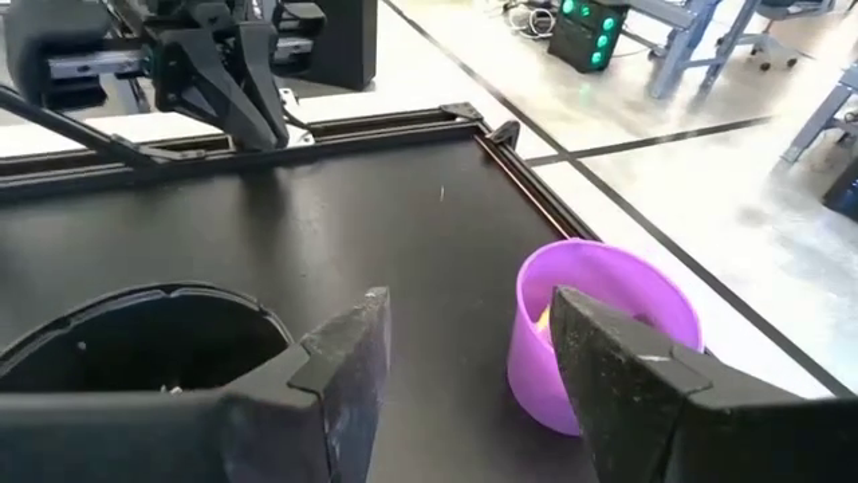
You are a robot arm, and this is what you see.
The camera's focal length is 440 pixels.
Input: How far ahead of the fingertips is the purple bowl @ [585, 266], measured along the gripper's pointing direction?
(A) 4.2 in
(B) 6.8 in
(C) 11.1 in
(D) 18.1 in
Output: (C) 11.1 in
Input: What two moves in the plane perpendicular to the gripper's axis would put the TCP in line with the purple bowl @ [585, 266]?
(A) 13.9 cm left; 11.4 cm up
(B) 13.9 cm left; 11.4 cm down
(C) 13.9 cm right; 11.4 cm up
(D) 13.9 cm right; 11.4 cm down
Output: (D) 13.9 cm right; 11.4 cm down
